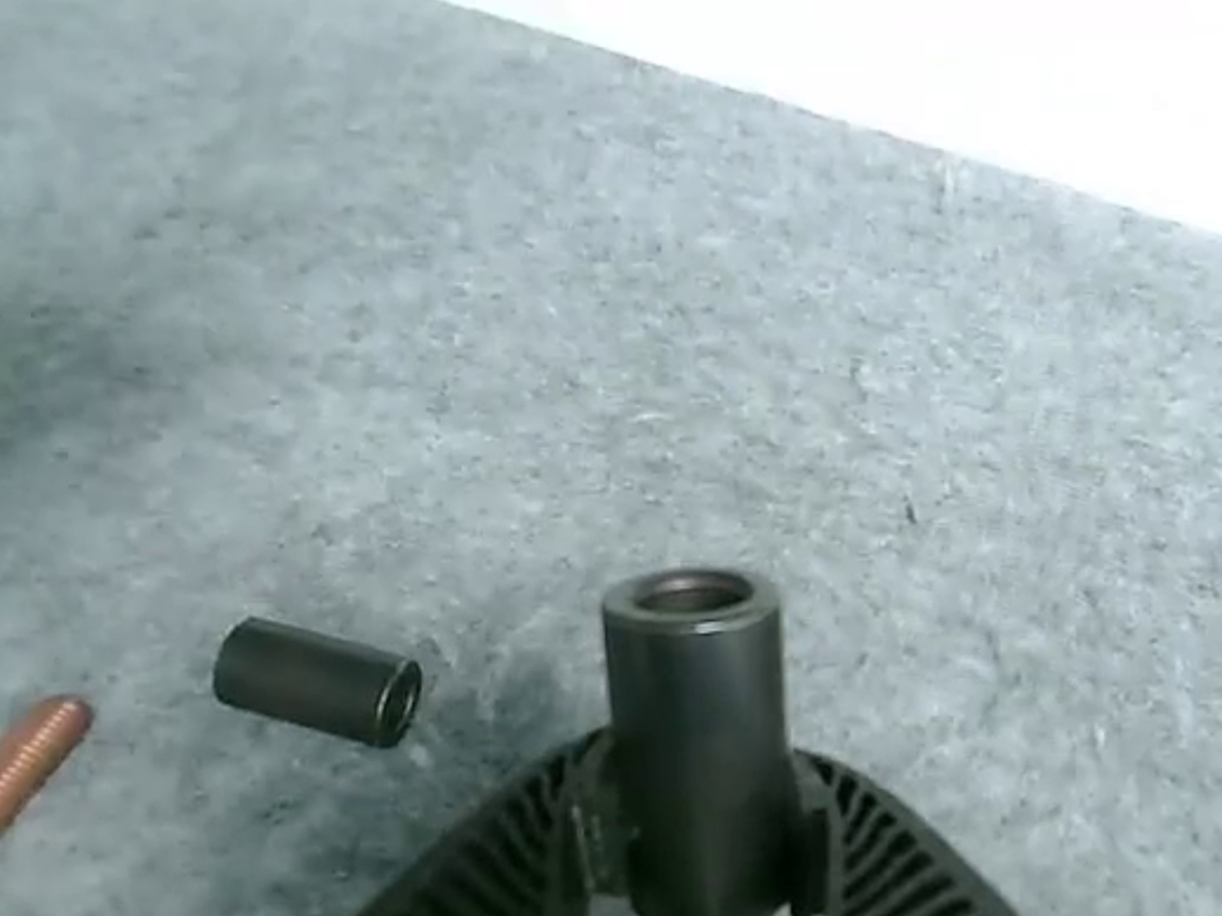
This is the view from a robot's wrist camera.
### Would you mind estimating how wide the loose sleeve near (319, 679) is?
0.017 m

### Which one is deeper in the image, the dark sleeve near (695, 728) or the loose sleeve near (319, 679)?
the loose sleeve

